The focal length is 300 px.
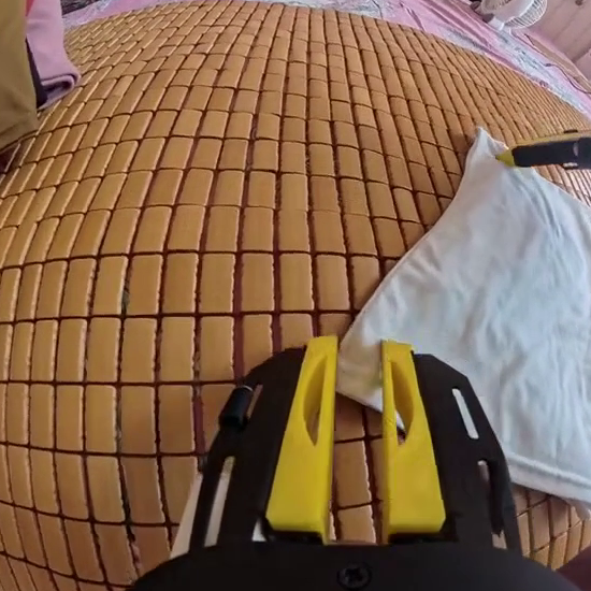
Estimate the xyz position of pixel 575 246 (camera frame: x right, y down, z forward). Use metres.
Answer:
(0.309, -0.069, 0.245)

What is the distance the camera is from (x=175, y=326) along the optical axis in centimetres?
18.0

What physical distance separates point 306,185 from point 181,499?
22.8 cm

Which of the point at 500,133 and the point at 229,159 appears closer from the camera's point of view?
the point at 229,159

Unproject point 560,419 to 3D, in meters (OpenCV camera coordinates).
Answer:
(0.215, 0.099, 0.170)

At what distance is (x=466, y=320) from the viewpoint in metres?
0.19

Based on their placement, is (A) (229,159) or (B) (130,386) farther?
(A) (229,159)

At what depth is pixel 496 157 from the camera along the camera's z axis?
0.919ft

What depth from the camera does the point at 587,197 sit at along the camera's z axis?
0.30 metres

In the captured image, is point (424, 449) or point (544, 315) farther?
point (544, 315)

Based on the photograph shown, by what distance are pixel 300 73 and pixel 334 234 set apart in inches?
8.69

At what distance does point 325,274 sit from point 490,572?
18.3 centimetres

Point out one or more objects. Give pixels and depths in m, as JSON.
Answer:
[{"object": "white short-sleeve garment", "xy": [514, 317], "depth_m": 0.200}]

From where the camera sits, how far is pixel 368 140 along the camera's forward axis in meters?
0.26

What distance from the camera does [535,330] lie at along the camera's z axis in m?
0.20

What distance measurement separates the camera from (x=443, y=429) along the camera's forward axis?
7.1 cm

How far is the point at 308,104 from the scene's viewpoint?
276mm

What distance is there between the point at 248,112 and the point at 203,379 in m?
0.23
